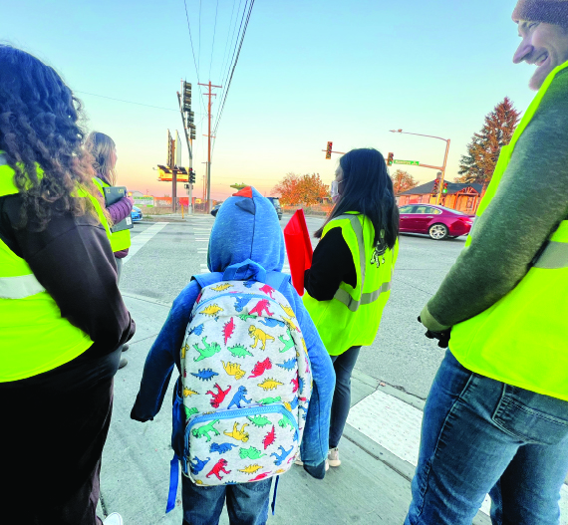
<question>wondering how long the dinosaur print backpack at column 242, row 384 is</question>
<answer>About 14.4 inches, I think.</answer>
<question>what depth is the child at column 226, row 250 at</question>
<answer>30.7 inches or so.</answer>
<question>Quick check: width of the child at column 226, row 250?</question>
<answer>About 14.9 inches.</answer>
<question>How much distance separates the camera from the dinosaur print backpack at column 242, row 384?</question>
<answer>Approximately 26.8 inches.</answer>
<question>Find the true width of the dinosaur print backpack at column 242, row 384.</question>
<answer>Best guess: 9.1 inches.</answer>
